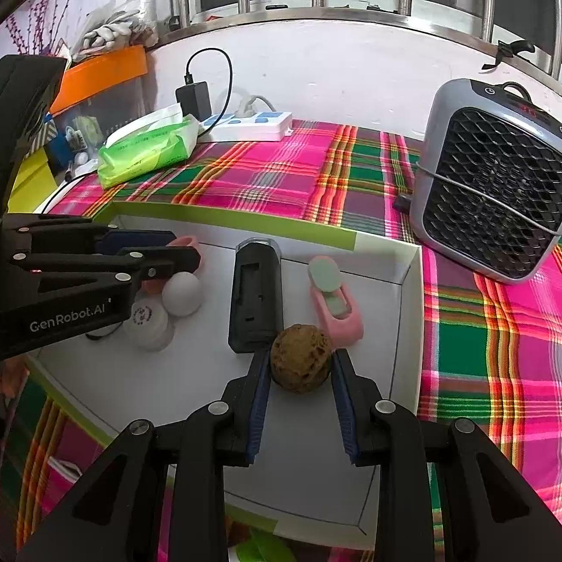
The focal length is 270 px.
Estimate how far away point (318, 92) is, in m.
0.367
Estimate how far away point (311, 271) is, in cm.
14.3
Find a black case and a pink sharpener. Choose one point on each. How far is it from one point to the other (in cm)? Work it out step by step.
Black case: at (256, 298), depth ≈ 13.5 cm
Pink sharpener: at (335, 298), depth ≈ 13.4 cm
Difference across the image ≈ 4.0 cm
Depth difference = 13.5 - 13.4 = 0.1 cm
Straight-line distance = sqrt(difference across the image^2 + depth difference^2) = sqrt(4.0^2 + 0.1^2) = 4.0 cm
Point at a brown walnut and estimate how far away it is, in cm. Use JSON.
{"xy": [300, 364], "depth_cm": 10.5}
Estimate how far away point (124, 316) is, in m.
0.092
